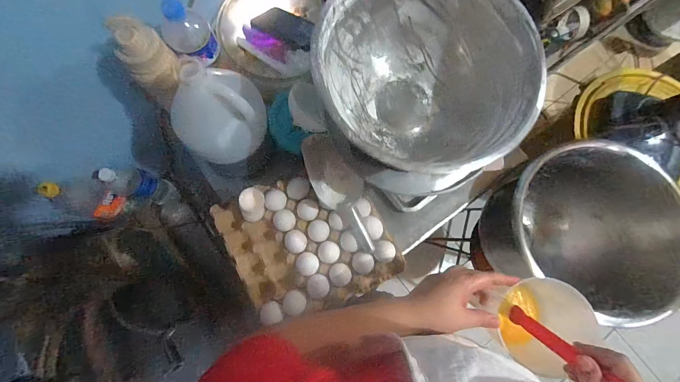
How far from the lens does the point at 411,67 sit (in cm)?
56.1

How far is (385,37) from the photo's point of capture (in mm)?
530

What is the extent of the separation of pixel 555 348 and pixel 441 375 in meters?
0.280

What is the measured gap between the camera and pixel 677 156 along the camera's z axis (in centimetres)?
96.2

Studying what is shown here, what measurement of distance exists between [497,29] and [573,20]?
692 millimetres

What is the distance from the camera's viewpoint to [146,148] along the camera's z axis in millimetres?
881

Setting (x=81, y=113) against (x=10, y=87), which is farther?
(x=81, y=113)

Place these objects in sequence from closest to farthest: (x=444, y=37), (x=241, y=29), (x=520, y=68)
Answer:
1. (x=520, y=68)
2. (x=444, y=37)
3. (x=241, y=29)

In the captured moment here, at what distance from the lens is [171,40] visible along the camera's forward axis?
526 mm

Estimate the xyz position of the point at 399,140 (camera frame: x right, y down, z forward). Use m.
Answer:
(0.102, -0.086, 0.536)

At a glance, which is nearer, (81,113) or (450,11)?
(450,11)

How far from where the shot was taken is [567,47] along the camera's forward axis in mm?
920

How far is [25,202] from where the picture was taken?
2.168 feet

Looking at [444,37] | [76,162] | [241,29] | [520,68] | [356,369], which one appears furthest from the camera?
[76,162]

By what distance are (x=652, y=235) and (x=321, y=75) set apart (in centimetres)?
83.7

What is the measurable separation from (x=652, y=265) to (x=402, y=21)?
80.2 centimetres

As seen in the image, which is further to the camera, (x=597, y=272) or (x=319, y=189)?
(x=597, y=272)

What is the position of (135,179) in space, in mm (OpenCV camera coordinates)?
(-578, -32, 886)

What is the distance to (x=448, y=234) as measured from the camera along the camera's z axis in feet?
4.807

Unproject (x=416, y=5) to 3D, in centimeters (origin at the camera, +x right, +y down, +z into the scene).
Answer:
(12.1, -29.5, 49.8)

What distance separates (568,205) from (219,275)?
1.060 m

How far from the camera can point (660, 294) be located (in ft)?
2.405

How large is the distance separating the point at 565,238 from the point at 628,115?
1.664ft
